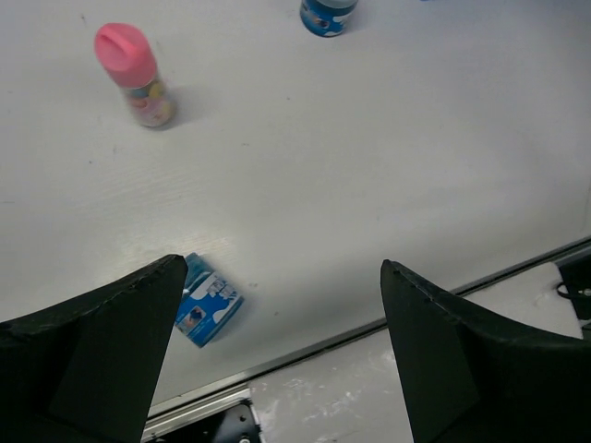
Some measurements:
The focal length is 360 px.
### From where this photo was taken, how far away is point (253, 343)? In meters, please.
About 0.391 meters

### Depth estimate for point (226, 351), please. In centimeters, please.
About 38.5 centimeters

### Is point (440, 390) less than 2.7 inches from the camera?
Nope

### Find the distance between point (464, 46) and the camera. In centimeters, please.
About 48.1 centimeters

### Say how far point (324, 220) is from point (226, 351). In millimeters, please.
About 180 millimeters

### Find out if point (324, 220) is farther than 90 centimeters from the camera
Nope

